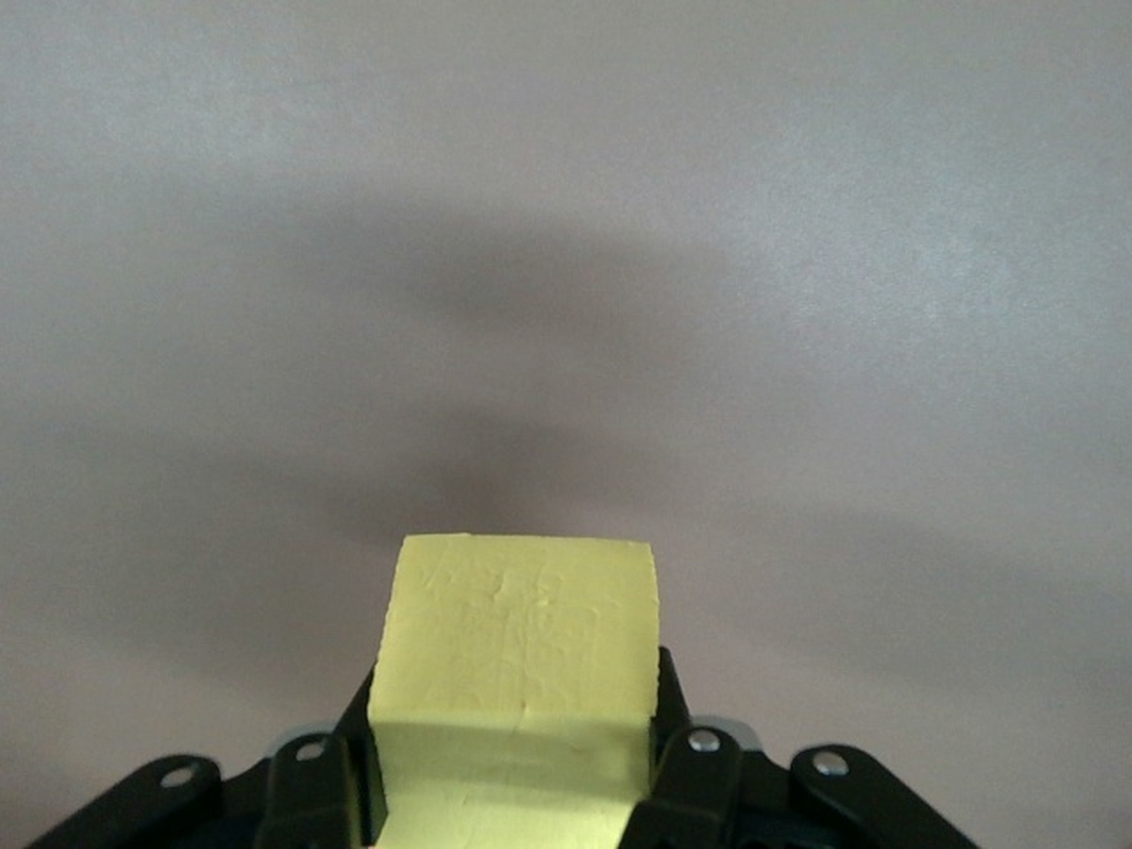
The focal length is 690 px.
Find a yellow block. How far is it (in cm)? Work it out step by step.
Position in the image: (513, 697)
Edge pixels: (372, 691), (655, 691)
Apparent size = 655 − 372 = 283 px
Physical size ≈ 5.1 cm
Depth = focal length × physical size ÷ apparent size = 690 × 5.1 ÷ 283 = 12.4 cm
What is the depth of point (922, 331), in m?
0.278
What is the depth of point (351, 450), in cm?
33.2
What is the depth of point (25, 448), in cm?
36.1
